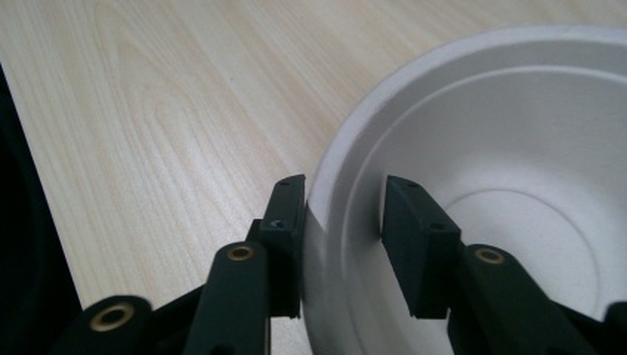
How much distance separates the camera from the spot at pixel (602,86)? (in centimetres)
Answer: Depth: 8.1 cm.
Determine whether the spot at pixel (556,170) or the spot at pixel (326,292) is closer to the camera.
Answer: The spot at pixel (326,292).
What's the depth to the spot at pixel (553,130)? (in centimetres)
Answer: The spot at pixel (553,130) sits about 9.2 cm away.
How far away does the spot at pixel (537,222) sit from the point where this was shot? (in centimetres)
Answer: Its depth is about 10.3 cm.
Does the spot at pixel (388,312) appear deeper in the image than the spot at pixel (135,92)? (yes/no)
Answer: No
